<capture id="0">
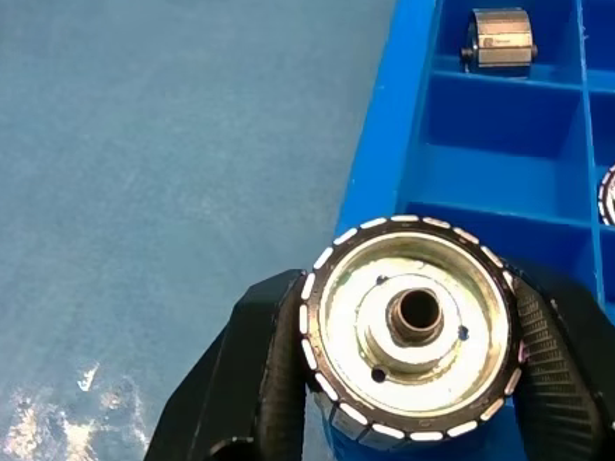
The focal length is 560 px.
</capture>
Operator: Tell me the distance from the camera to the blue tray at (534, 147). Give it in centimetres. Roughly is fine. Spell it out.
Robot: nineteen centimetres
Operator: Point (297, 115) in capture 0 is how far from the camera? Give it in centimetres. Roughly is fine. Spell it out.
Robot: twenty-three centimetres
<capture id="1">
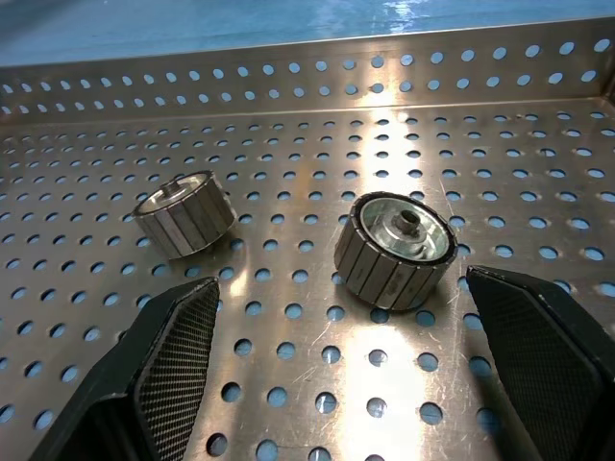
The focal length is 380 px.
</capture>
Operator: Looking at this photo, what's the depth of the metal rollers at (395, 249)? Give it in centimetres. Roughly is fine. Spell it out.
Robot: twelve centimetres
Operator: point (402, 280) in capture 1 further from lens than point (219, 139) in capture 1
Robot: no
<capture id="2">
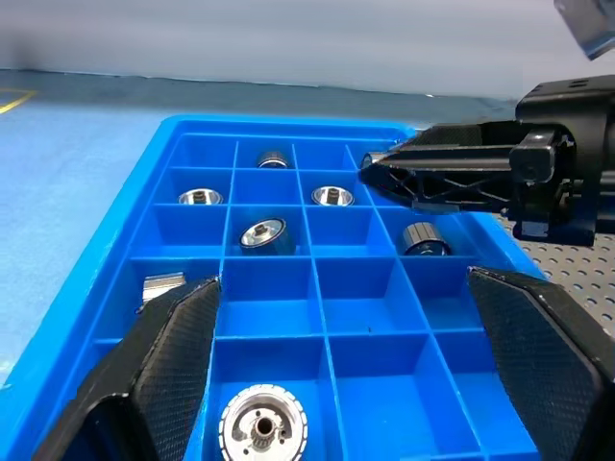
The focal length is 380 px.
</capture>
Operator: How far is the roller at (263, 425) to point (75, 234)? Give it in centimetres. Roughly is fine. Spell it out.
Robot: twenty-one centimetres
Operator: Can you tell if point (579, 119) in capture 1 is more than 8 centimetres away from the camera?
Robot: yes
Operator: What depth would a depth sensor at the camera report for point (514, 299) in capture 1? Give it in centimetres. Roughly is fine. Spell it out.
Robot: eight centimetres
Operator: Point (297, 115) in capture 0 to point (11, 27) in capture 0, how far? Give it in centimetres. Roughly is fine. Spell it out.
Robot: sixteen centimetres
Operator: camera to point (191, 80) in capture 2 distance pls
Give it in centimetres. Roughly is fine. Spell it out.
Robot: fifty-seven centimetres
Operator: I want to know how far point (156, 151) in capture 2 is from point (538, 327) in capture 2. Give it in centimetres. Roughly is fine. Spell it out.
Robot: twenty-six centimetres
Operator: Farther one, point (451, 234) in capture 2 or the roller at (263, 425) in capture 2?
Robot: point (451, 234) in capture 2
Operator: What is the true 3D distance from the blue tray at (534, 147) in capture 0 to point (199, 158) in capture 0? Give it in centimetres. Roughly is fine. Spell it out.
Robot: thirteen centimetres
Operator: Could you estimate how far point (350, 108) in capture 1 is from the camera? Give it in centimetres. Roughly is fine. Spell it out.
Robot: twenty-two centimetres
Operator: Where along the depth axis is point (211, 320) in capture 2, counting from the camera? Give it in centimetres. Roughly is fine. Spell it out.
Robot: ten centimetres
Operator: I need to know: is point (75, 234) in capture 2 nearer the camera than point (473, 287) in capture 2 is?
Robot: no
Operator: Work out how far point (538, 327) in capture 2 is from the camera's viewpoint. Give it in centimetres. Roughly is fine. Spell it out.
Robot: seven centimetres
